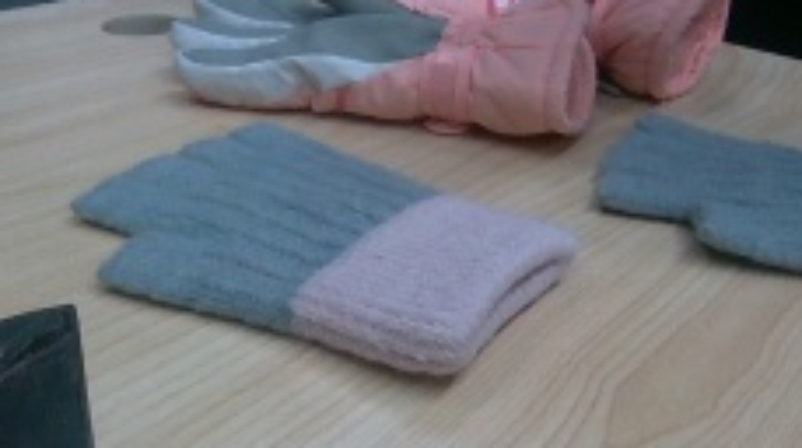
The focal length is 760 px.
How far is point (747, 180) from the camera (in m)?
0.287
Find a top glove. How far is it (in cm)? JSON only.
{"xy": [344, 54], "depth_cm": 32.8}
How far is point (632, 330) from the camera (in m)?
0.221
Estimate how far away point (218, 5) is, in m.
0.388
